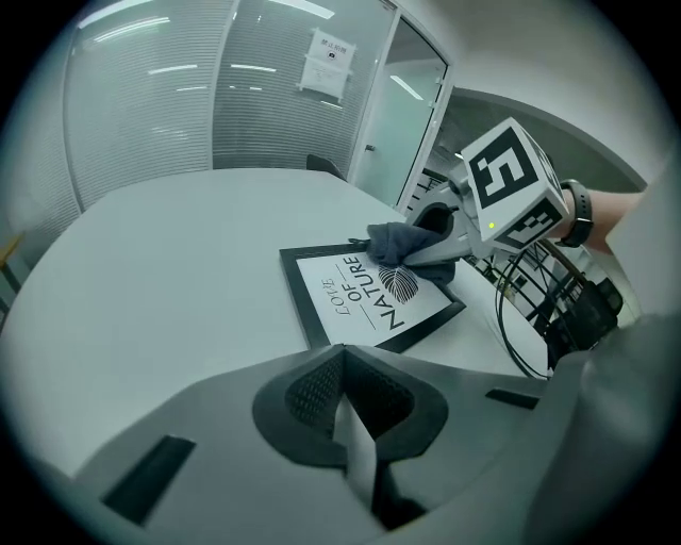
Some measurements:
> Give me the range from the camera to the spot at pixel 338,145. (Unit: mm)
1208 millimetres
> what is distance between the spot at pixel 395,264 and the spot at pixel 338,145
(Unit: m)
1.48 metres
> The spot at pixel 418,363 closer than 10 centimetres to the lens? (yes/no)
Yes
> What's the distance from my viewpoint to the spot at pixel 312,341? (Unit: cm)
11 centimetres
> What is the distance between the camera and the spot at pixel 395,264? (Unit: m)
0.21 metres
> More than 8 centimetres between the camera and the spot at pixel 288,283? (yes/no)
Yes
